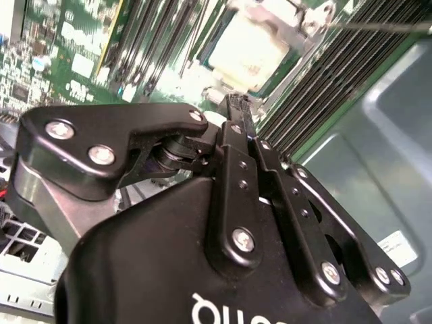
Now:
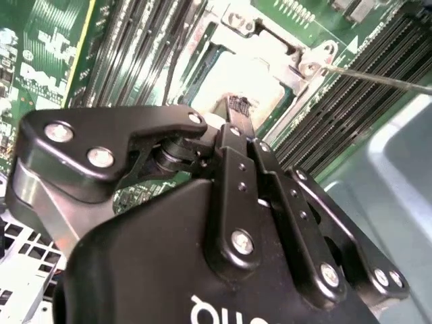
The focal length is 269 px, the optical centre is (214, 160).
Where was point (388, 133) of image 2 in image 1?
[381, 89]
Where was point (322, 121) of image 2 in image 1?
[322, 77]
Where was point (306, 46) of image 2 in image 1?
[309, 6]
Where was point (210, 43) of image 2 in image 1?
[226, 6]
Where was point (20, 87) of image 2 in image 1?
[60, 45]
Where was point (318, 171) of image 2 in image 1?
[319, 126]
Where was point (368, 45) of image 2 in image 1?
[362, 6]
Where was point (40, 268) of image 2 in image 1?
hidden
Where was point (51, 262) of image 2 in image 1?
hidden
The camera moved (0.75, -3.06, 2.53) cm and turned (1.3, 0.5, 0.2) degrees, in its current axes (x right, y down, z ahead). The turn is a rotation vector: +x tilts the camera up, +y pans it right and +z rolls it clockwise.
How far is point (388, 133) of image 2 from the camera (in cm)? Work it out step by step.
Match in image 1: (381, 89)
Lens distortion: small
Corrected for the turn = (381, 89) rotated by (-1.3, -0.5, -0.2) degrees = (377, 95)
Shift in y = 95 - 133 = -38 px
Pixels from centre = 95 - 160 = -65 px
Depth = (focal length × move down - pixels from centre × move ahead) / shift = (269 × (-3.06) - (-65) × 2.53) / (-38) = (-823.14 - (-164.45)) / (-38) = -658.69 / (-38) = 17.3 cm
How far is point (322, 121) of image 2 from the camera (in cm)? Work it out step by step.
Match in image 1: (322, 77)
Lens distortion: small
Corrected for the turn = (322, 77) rotated by (-1.3, -0.5, -0.2) degrees = (318, 84)
Shift in y = 84 - 121 = -37 px
Pixels from centre = 84 - 160 = -76 px
Depth = (focal length × move down - pixels from centre × move ahead) / shift = (269 × (-3.06) - (-76) × 2.53) / (-37) = (-823.14 - (-192.28)) / (-37) = -630.86 / (-37) = 17.1 cm
